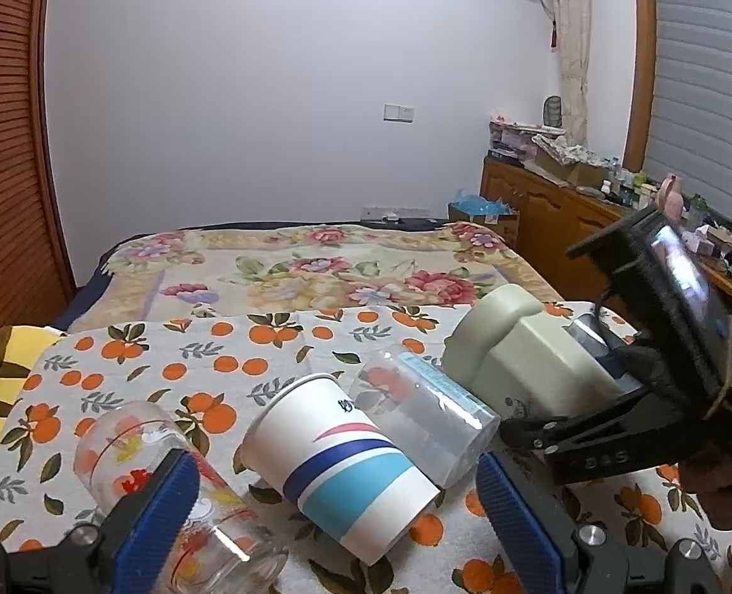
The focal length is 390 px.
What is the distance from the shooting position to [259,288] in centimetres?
95.4

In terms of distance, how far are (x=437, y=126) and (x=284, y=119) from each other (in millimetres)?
855

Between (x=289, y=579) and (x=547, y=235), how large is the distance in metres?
1.920

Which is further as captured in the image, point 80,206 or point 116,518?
point 80,206

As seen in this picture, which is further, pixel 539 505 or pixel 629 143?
pixel 629 143

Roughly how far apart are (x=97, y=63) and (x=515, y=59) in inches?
91.44

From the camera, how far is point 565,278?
1654 millimetres

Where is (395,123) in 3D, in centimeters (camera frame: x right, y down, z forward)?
(17.4, -96.8, 200.2)

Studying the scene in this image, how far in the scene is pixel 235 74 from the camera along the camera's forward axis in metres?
1.637

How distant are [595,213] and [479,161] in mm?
961

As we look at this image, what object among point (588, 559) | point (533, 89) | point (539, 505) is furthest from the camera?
point (533, 89)

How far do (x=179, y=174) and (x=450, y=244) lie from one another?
1412 mm

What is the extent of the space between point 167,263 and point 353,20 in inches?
62.42

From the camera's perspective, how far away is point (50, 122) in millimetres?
1376

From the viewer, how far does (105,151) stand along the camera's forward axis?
1.582 meters

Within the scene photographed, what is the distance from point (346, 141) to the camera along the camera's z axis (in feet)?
6.506

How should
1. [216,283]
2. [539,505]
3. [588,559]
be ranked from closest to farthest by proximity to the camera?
1. [588,559]
2. [539,505]
3. [216,283]

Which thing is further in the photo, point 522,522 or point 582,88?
point 582,88

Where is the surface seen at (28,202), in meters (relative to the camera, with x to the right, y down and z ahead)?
(-0.871, -0.290, 0.712)

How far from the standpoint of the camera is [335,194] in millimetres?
2112

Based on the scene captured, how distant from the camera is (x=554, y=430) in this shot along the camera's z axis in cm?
17.5

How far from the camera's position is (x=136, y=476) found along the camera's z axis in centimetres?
13.1

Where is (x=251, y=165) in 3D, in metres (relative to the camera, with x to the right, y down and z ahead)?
(-0.585, -0.706, 1.893)
